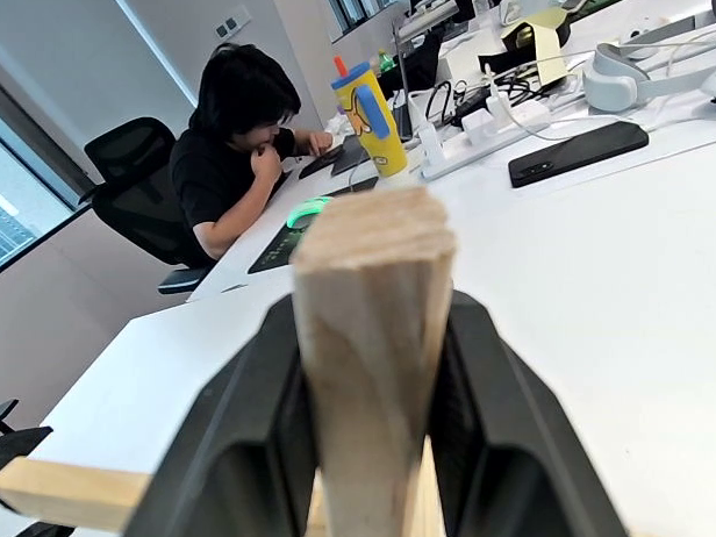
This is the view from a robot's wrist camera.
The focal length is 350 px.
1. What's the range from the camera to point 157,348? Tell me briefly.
Depth: 65.7 centimetres.
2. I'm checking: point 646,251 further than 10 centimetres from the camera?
yes
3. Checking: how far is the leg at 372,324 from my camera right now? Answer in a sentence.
The camera is 6.0 centimetres from the leg at 372,324.
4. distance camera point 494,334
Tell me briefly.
6.6 centimetres, roughly.
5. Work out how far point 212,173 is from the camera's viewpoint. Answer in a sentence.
The camera is 100.5 centimetres from point 212,173.
